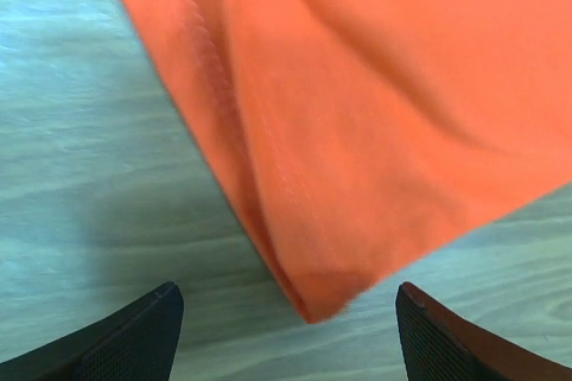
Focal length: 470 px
(1) left or right of the gripper, the orange cloth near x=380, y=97?
Solution: right
(2) Is the gripper going to be short of the orange cloth even after moving 3.1 centimetres in the direction it points? Write 1 for yes and 0 for no.
Solution: 1
